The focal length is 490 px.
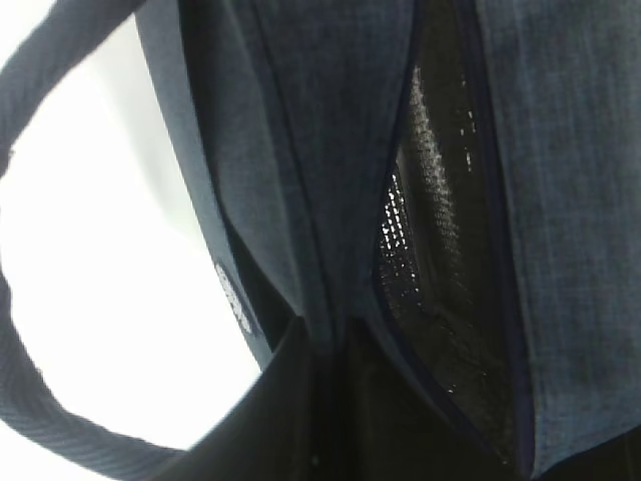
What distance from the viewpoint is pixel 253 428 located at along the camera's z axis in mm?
74

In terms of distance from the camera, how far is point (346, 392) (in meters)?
0.088

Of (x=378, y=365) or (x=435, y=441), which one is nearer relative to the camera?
(x=435, y=441)

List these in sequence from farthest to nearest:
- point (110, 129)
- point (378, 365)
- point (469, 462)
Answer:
point (110, 129), point (378, 365), point (469, 462)

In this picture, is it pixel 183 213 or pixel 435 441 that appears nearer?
pixel 435 441

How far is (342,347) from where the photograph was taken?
0.099 m

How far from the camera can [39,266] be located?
0.316 meters

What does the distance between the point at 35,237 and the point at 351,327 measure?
27.8 centimetres

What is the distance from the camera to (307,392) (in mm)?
84

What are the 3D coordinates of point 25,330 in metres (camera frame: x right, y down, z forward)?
(-0.190, 0.069, 0.321)

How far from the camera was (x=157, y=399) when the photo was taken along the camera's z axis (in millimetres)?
339

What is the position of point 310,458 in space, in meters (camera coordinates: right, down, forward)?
(-0.001, 0.032, 0.067)

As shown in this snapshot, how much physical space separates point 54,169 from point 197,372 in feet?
0.526

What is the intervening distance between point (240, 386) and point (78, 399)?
0.107 m

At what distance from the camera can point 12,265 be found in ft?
1.029

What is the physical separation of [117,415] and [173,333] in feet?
0.226

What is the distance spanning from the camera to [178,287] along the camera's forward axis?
1.076ft

